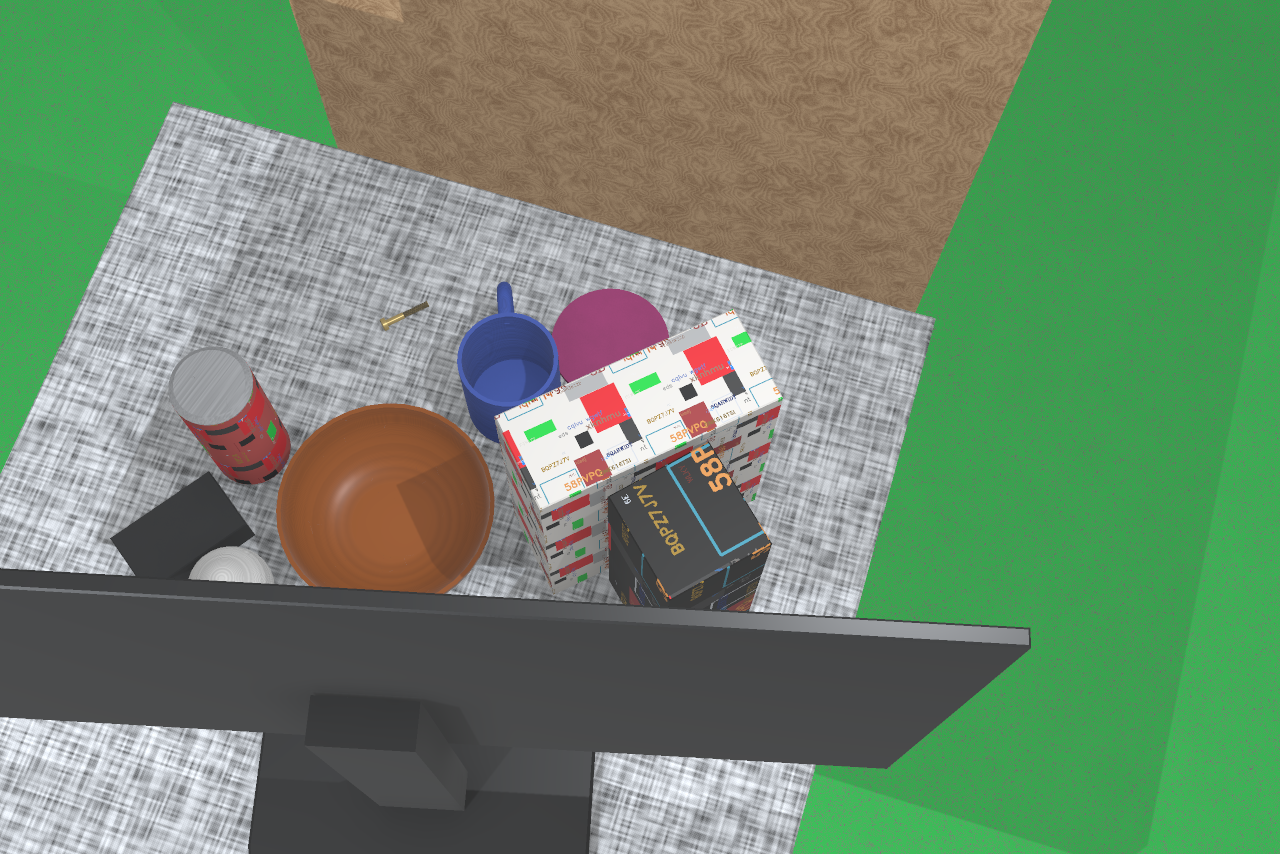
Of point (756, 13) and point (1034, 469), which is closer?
point (756, 13)

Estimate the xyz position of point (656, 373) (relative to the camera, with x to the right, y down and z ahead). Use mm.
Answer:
(10, -31, 943)

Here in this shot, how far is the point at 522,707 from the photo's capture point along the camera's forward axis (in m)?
0.814

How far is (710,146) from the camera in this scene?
1447 mm

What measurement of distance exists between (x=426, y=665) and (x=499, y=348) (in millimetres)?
448

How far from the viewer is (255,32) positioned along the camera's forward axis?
81.58 inches

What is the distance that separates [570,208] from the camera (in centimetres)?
164.9

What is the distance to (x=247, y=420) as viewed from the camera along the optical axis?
1031 millimetres

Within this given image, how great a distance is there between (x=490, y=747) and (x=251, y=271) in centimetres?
39.5

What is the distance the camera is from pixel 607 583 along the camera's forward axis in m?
1.113

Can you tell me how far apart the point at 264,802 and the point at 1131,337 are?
1276mm

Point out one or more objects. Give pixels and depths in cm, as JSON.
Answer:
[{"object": "bolt", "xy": [402, 315], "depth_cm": 116.9}, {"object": "mug", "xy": [505, 363], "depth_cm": 116.1}]

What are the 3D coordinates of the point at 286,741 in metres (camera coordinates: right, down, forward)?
(-0.233, 0.207, 1.064)

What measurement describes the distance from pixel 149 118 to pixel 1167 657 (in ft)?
4.554

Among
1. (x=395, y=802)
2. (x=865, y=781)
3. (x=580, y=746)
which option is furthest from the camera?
(x=865, y=781)

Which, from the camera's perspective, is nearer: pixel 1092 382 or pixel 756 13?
pixel 756 13

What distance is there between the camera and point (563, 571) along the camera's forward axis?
106.4cm

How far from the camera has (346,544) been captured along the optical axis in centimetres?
111.5
